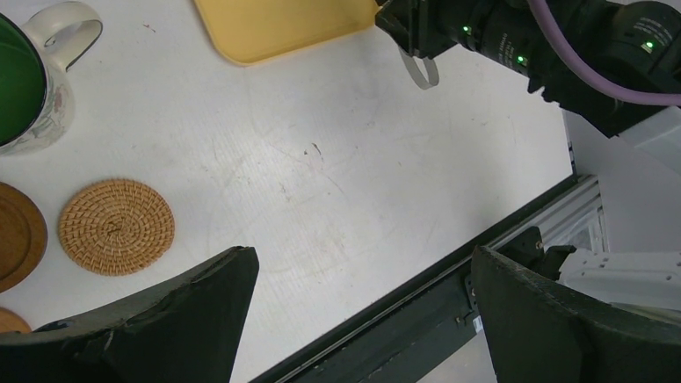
Were the photo reflected across its vertical midline, where would the patterned mug end up, left or right?
=> Right
From the wrist camera's view, which side of the patterned mug faces toward the gripper: left or right?
=> Right
